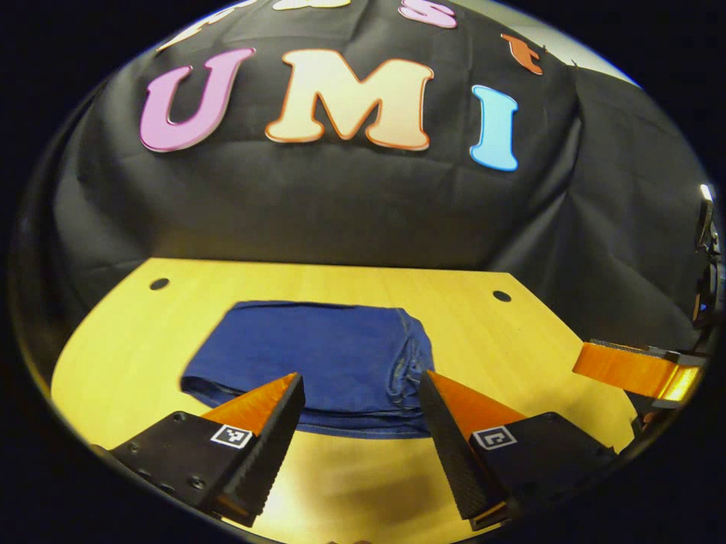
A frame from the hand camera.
distance the desk at (548,356) and the jeans at (330,356)
1) 125.6 centimeters
2) 70.1 centimeters
3) 39.1 centimeters
3
distance pixel (355,339) and pixel (286,203)
1) 7.8 centimeters
2) 34.5 centimeters
3) 21.0 centimeters
4) 12.8 centimeters
2
distance pixel (496,187) and pixel (528,277)
1) 34.7 centimeters
2) 21.5 centimeters
1
distance pixel (322,434) and pixel (493,267)
1) 28.9 centimeters
2) 6.0 centimeters
3) 63.3 centimeters
4) 13.2 centimeters
3
At what distance from the camera does pixel (496,187) appear?
1) 47.7 centimeters
2) 80.3 centimeters
1
Would you say the desk at (548,356) sits under 25 centimeters away from the camera?
1) Yes
2) No
2
